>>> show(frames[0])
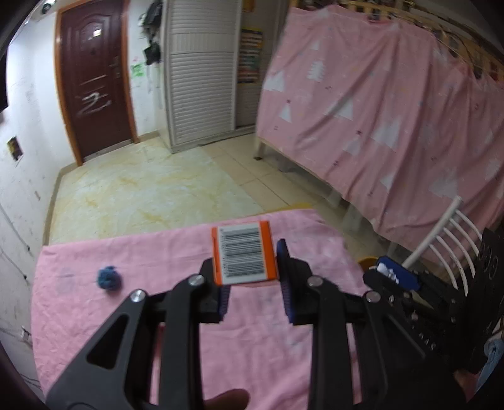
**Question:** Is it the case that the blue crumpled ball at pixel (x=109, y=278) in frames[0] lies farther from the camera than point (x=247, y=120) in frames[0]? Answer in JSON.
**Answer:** {"answer": false}

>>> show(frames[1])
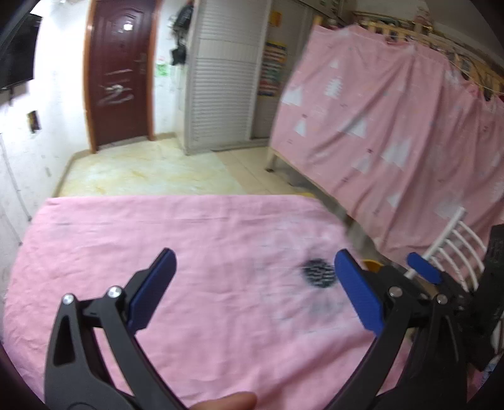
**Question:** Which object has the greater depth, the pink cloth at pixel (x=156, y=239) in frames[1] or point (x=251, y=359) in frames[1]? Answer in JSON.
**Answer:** {"answer": "pink cloth at pixel (x=156, y=239) in frames[1]"}

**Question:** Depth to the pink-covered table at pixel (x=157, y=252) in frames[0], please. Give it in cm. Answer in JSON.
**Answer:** {"answer_cm": 26}

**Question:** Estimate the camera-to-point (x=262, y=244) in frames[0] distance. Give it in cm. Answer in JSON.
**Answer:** {"answer_cm": 8}

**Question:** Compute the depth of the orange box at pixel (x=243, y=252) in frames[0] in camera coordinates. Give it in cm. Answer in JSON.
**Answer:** {"answer_cm": 8}

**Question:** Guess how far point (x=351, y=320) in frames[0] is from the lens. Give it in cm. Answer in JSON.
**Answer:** {"answer_cm": 6}

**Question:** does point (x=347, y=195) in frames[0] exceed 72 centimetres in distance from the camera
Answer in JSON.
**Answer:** {"answer": true}

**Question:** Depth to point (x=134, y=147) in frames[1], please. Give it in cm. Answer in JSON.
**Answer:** {"answer_cm": 197}

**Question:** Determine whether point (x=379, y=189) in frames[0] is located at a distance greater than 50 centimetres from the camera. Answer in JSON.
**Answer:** {"answer": true}

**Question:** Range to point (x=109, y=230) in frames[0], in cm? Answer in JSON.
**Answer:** {"answer_cm": 111}

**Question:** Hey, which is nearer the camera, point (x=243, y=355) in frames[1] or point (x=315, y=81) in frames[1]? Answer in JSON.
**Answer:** {"answer": "point (x=243, y=355) in frames[1]"}

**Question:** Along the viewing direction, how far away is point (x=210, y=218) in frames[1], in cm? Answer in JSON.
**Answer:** {"answer_cm": 28}

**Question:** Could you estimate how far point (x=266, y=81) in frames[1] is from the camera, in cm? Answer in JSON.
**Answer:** {"answer_cm": 193}

